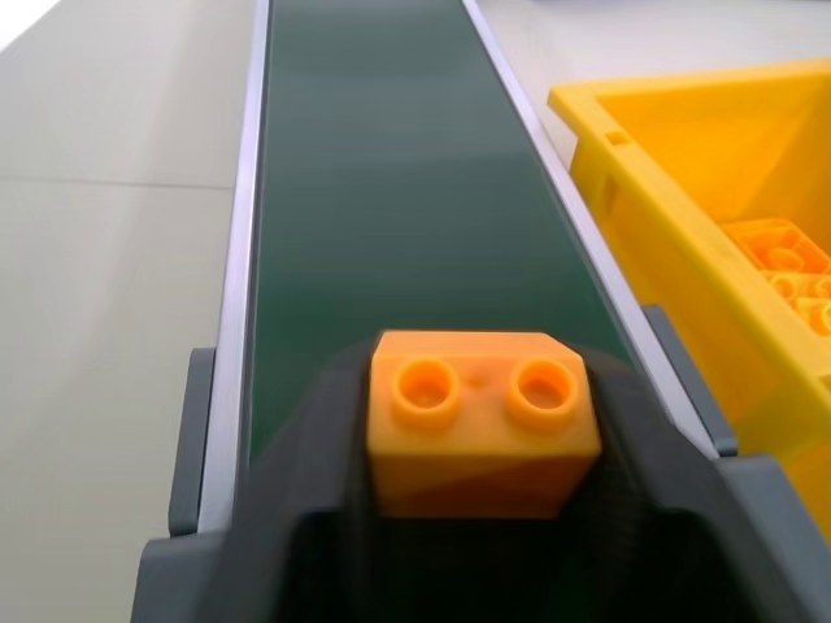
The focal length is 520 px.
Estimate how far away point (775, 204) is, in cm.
21.2
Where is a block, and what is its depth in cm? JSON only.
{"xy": [483, 427], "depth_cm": 6.7}
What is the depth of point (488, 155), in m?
0.150
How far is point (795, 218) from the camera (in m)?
0.206
